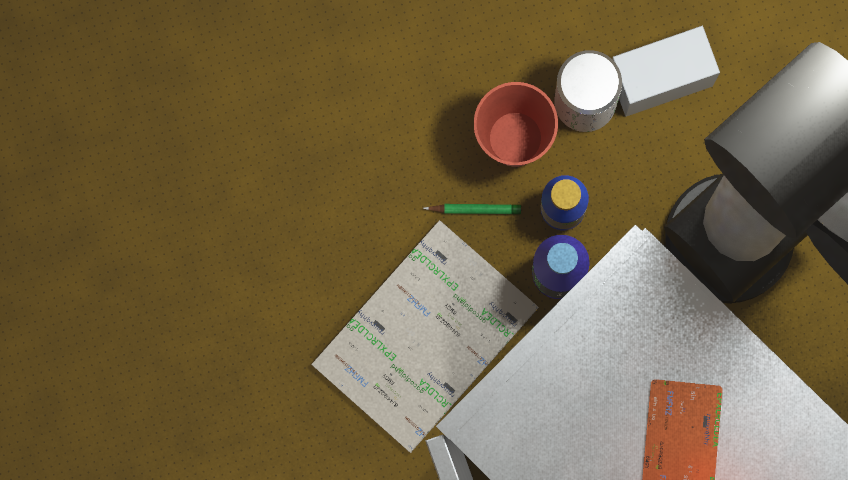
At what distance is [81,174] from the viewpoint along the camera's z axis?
7.585 feet

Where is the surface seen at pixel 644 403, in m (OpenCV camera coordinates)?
(0.166, 0.123, 1.625)

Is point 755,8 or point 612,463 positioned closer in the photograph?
point 612,463

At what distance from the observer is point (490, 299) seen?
7.453ft

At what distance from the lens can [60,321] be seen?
2.296m

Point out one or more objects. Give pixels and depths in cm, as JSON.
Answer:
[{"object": "can", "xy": [587, 90], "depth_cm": 217.7}]

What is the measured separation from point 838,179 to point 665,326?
0.170 metres

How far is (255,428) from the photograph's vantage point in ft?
7.466

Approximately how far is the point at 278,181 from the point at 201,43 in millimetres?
173

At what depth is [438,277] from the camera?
2.276 m

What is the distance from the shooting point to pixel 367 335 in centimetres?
227.3

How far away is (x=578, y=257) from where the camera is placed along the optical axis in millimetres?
2148

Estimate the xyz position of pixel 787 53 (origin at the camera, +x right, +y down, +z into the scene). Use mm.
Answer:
(388, -199, 2297)

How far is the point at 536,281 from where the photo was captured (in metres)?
2.225

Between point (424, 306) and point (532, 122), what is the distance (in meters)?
0.228

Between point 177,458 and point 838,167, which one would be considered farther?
point 177,458

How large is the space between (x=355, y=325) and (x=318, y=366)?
5.8 centimetres

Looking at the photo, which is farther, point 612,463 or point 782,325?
point 782,325
